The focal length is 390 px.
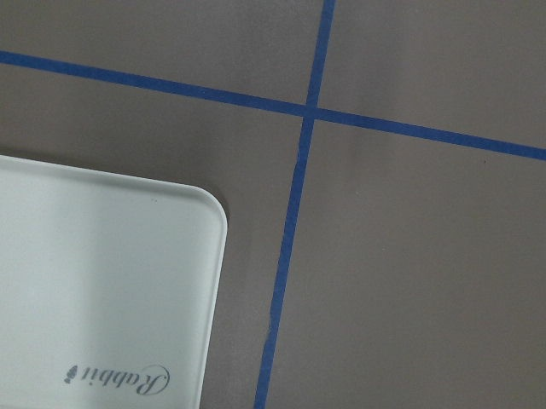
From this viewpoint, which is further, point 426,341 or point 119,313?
point 426,341

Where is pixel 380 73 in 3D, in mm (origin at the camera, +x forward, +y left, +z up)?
(348, -95, 115)

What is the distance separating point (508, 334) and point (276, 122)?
0.957 feet

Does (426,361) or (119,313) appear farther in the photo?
(426,361)

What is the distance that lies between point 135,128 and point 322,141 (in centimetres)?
16.3

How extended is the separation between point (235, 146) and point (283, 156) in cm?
4.3

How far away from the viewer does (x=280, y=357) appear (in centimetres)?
35.3

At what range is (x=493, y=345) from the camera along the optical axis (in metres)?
0.37

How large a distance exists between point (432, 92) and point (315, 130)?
0.11 m

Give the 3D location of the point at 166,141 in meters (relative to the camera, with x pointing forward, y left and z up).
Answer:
(0.339, 0.092, 0.053)

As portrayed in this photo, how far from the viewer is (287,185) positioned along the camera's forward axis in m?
0.35

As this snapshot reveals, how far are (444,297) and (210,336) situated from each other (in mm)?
215

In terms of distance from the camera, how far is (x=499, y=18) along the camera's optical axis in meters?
0.35

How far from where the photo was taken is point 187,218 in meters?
0.34

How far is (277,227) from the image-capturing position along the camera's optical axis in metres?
0.35

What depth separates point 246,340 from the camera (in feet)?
1.15

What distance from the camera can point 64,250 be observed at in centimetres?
33.3

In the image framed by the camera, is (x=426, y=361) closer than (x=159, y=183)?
No

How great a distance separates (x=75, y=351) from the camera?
33.8cm

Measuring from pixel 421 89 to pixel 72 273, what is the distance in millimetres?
344

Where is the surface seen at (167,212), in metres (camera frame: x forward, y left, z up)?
(0.338, 0.090, -0.008)
